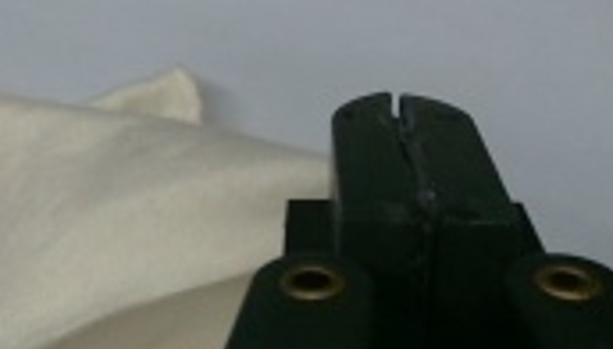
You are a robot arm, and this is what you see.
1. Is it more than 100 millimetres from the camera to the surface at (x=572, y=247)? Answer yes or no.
yes
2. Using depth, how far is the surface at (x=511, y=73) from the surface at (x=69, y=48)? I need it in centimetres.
around 13.0 centimetres
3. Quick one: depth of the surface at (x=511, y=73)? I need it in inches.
around 8.4 inches
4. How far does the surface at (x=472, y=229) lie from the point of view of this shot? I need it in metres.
around 0.078 metres
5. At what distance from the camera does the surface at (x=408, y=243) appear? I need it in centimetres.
around 8.1 centimetres
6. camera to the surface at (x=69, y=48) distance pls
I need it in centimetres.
around 23.3 centimetres
